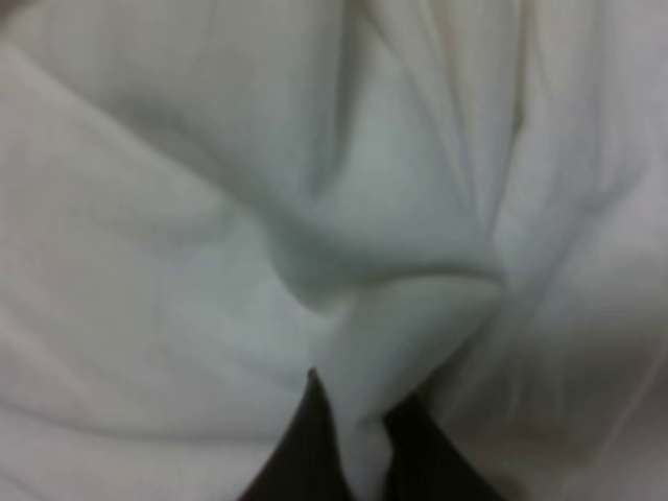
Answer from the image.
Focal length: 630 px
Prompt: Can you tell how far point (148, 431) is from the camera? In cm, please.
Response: approx. 14.0 centimetres

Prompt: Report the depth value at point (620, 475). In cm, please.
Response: approx. 10.5 centimetres

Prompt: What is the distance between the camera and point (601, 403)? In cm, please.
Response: approx. 11.1 centimetres

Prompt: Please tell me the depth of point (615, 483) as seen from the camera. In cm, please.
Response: approx. 10.6 centimetres

